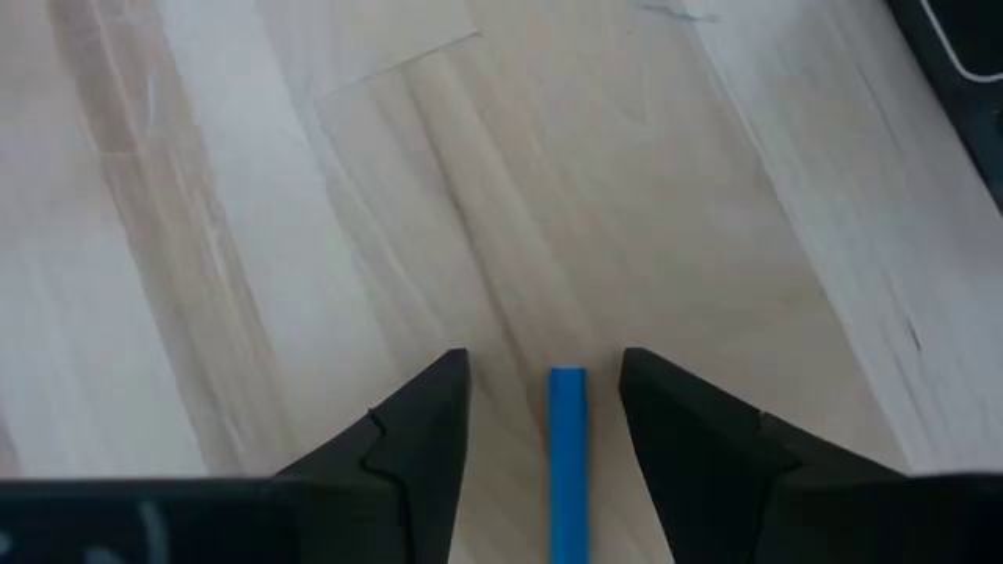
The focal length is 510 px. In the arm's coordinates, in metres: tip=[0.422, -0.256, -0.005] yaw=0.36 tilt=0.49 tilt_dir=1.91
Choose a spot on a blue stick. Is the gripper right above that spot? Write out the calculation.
Blue stick: pixel (566, 461)
Spot straight below the gripper: (552, 374)
Offset right in the picture: about 0.002 m
Offset up in the picture: about -0.017 m
Picture right, in the arm's axes = (cos(yaw), sin(yaw)) = (cos(0.36), sin(0.36)) = (0.936, 0.352)
Picture up, in the arm's axes = (-sin(yaw), cos(yaw)) = (-0.352, 0.936)
Move = offset right * picture right + offset up * picture up = 0.002 * (0.936, 0.352) + (-0.017) * (-0.352, 0.936) = (0.008, -0.015) m
Target = tip + move = (0.422, -0.256) + (0.008, -0.015) = (0.430, -0.271) m
Length of the move = sqrt(0.008^2 + (-0.015)^2) = 0.017 m
Lined up (within 0.02 m)? 0.017 < 0.02, so yes
